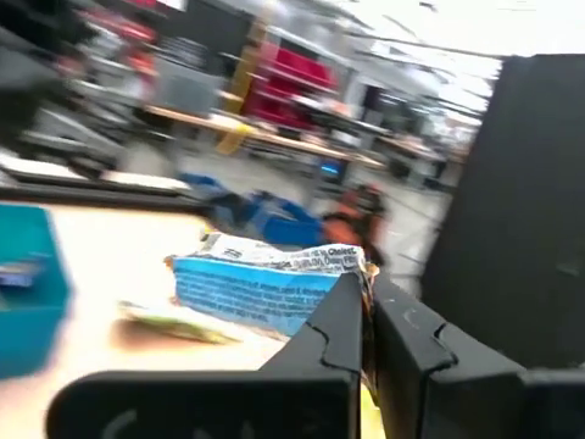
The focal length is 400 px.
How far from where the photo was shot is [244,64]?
14.527 ft

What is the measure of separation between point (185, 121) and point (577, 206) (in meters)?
1.99

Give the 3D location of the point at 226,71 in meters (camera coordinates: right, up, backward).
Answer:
(-0.725, 1.631, -4.419)

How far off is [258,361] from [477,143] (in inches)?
90.67

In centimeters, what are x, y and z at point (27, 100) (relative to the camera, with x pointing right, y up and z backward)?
(-16.4, 7.4, -25.7)

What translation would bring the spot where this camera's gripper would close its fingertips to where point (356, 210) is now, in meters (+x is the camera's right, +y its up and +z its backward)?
(0.467, 0.088, -2.854)

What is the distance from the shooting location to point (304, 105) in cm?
469.0

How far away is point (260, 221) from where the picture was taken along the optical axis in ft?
9.72

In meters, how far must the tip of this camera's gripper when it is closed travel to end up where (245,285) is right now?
0.04

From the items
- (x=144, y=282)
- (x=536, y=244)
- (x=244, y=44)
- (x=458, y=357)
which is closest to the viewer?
(x=458, y=357)

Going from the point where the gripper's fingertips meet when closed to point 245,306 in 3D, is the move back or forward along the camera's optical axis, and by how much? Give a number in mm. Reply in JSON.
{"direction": "forward", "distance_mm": 27}

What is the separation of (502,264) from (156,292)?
1.97m

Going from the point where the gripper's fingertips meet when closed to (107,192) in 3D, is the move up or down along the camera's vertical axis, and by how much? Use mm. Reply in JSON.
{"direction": "up", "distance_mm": 63}

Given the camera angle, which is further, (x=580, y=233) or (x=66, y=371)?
(x=580, y=233)

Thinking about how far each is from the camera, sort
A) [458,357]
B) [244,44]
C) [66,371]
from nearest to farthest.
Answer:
[458,357] < [66,371] < [244,44]

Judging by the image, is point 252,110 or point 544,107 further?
point 252,110

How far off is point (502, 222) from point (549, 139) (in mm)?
472

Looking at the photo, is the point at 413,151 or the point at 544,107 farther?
the point at 413,151

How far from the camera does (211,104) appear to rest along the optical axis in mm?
2296

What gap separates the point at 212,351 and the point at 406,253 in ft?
11.44

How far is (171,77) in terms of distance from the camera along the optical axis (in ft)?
7.02

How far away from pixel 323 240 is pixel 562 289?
68.80 inches

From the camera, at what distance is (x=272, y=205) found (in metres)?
3.14

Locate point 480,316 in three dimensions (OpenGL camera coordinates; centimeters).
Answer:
(103.2, -53.2, -208.0)

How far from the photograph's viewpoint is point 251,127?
98.91 inches

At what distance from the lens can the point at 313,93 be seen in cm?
489.2

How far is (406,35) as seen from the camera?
15.528 ft
